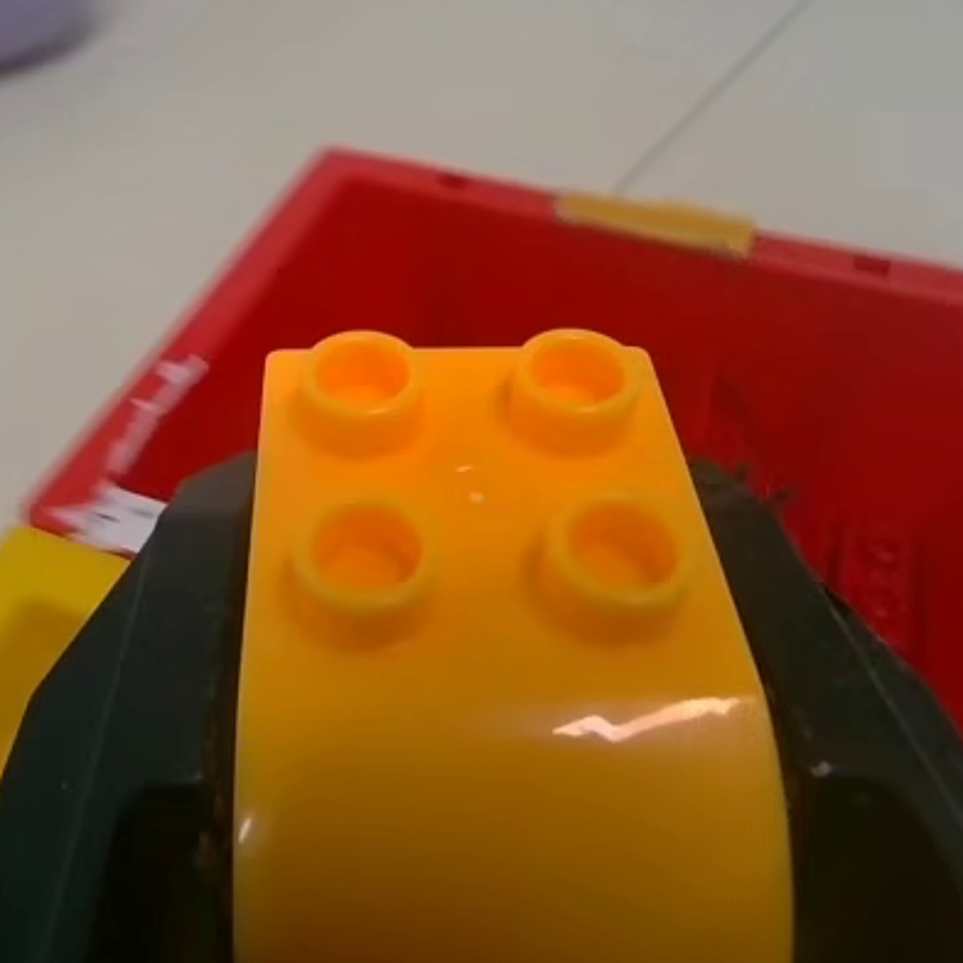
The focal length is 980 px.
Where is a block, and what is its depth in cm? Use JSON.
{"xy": [507, 748], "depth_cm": 5.7}
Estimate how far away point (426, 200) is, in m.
0.22
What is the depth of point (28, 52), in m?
0.46
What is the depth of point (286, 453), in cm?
7.3
